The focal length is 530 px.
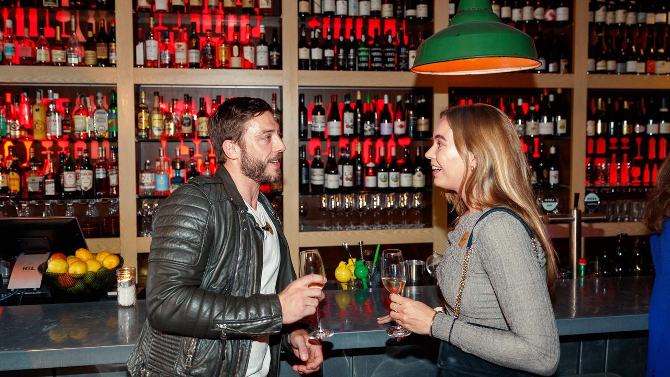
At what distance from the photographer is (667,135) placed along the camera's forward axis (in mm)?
4176

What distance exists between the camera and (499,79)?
3.79 metres

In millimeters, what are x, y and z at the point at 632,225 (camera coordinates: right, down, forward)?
(2223, 276, 3965)

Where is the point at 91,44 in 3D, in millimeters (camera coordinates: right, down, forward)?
(-1639, -969, 3578)

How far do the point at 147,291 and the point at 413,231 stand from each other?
2.66 m

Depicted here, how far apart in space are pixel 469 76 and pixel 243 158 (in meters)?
2.50

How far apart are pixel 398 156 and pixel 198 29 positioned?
176 centimetres

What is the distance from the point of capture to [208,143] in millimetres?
3848

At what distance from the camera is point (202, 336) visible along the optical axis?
53.4 inches

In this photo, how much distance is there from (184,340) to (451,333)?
692mm

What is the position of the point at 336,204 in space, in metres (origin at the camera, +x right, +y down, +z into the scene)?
(0.01, 0.12, 3.85)

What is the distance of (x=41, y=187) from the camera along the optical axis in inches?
140

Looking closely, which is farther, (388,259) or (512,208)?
(388,259)

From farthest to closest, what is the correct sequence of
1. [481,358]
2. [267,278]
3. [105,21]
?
[105,21], [267,278], [481,358]

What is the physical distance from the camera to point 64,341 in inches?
63.3

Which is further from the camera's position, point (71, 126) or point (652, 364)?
point (71, 126)

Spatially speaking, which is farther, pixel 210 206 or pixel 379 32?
pixel 379 32

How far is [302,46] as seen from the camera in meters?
3.75

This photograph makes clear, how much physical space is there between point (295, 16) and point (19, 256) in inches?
86.7

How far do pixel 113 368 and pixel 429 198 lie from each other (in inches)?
105

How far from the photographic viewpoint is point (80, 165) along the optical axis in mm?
3652

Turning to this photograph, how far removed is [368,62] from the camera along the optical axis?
12.5 ft

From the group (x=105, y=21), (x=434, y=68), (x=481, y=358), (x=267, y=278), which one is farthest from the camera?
(x=105, y=21)
